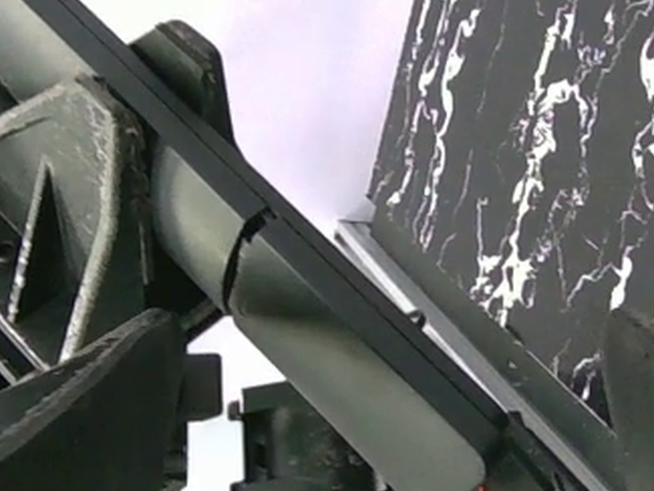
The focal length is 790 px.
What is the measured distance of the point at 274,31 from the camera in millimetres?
674

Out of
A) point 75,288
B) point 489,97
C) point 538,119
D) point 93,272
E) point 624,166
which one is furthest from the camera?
point 489,97

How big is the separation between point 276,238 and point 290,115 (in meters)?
0.582

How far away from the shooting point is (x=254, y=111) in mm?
697

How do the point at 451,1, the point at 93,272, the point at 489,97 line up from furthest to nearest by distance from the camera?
the point at 451,1 > the point at 489,97 > the point at 93,272

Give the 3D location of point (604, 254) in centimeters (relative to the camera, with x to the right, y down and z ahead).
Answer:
(14.9, 0.5, 41.1)

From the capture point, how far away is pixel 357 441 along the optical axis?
0.143 meters

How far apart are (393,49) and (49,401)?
640 mm

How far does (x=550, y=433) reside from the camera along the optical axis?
45.0cm

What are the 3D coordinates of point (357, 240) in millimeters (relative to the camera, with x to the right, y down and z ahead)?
(29, -5, 733)

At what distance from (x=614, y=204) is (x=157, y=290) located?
30.3cm

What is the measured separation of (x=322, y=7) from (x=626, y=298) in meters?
0.398

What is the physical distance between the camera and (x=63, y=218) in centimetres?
17.0

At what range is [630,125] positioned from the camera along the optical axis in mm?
400

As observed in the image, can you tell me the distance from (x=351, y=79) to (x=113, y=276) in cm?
57.2

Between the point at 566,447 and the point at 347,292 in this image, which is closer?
the point at 347,292

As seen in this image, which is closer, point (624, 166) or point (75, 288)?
point (75, 288)

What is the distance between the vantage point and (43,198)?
165 millimetres

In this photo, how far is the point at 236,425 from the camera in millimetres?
456

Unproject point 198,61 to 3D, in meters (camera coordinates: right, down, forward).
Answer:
(-0.022, -0.032, 0.141)

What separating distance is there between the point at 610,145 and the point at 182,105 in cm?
32.4

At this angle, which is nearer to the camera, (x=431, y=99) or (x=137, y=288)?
(x=137, y=288)

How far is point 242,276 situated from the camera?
0.145 metres
